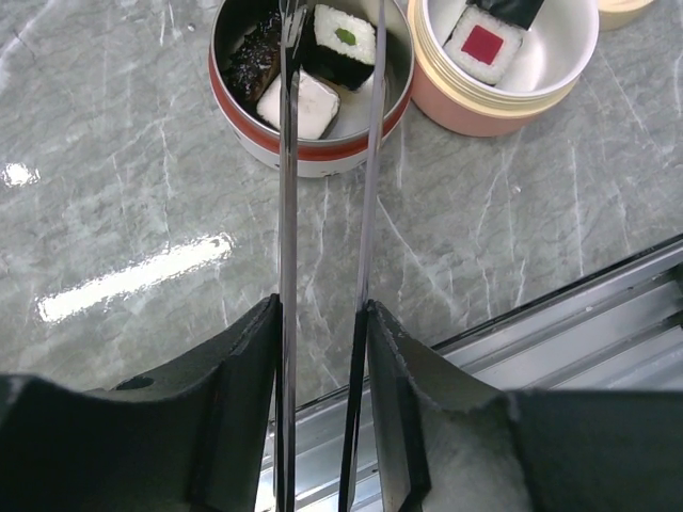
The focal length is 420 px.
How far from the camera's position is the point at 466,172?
11.25 inches

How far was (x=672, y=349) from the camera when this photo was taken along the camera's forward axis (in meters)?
0.287

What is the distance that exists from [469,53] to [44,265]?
286 millimetres

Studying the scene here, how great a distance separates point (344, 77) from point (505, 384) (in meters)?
0.219

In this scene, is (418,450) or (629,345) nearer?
(418,450)

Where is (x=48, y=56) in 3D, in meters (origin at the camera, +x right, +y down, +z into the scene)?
(-0.184, -0.128, 0.261)

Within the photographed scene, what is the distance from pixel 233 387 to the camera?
8.6 cm

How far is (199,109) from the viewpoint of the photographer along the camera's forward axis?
0.269 meters

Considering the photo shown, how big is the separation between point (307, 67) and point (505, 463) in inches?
10.06

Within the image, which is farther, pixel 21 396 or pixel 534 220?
pixel 534 220

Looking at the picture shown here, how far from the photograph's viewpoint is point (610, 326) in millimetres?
284

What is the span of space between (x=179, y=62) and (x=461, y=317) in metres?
0.249

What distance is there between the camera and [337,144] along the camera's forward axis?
0.228 metres

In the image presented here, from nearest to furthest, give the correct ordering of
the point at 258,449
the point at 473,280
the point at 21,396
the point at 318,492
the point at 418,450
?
the point at 21,396
the point at 418,450
the point at 258,449
the point at 318,492
the point at 473,280

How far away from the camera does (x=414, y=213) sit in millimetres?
278

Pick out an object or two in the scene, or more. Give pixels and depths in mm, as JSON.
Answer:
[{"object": "tin", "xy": [327, 153], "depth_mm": 233}, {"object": "white block", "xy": [310, 108], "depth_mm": 246}, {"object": "bowl", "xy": [480, 101], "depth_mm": 243}, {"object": "green-dot roll", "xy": [343, 34], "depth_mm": 241}, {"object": "red-top roll", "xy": [482, 45], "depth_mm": 254}]

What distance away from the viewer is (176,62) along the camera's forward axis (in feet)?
0.888

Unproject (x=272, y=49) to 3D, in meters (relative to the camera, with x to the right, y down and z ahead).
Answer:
(-0.039, -0.122, 0.242)
